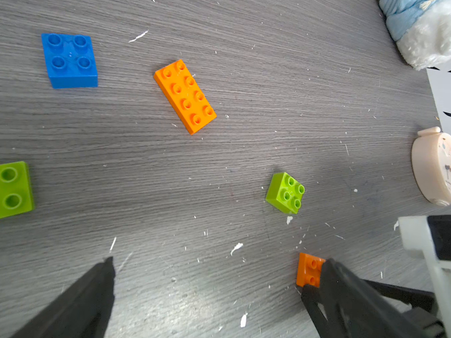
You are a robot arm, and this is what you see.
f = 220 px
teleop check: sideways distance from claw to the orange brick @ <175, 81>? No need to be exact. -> 4 centimetres left or so.
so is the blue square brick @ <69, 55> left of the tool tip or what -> Yes.
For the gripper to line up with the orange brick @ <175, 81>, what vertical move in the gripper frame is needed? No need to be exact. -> Moving 5 centimetres up aligns it.
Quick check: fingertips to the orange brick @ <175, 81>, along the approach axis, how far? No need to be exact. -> Around 16 centimetres forward.
